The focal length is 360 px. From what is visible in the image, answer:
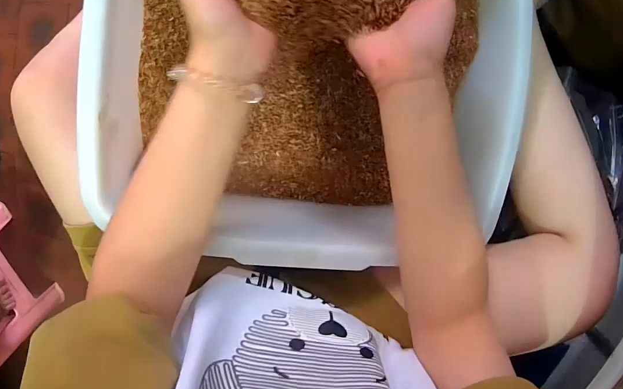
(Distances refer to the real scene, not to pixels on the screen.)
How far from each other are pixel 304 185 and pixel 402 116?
15.9 centimetres

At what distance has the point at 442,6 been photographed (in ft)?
0.74

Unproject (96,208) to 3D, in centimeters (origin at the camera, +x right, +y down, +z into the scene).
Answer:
(-18.6, 1.6, 27.3)

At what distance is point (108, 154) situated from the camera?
0.28m

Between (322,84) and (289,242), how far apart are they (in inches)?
6.52

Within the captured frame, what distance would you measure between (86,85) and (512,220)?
0.52m

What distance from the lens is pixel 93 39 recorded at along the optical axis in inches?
8.84

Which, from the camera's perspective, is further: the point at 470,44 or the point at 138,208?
the point at 470,44

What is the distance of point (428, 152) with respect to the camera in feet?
0.84

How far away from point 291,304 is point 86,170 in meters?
0.22

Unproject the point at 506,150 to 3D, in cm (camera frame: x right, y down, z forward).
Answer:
(19.8, -3.8, 32.2)

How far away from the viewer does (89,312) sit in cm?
20.3

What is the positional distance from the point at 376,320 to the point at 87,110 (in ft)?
1.20

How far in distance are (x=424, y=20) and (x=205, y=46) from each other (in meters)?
0.16

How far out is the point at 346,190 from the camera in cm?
39.3

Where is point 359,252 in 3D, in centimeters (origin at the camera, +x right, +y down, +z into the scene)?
(4.5, 5.3, 32.7)

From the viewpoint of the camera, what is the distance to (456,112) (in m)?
0.39

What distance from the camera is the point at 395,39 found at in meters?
0.24

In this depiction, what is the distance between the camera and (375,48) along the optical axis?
0.25 m
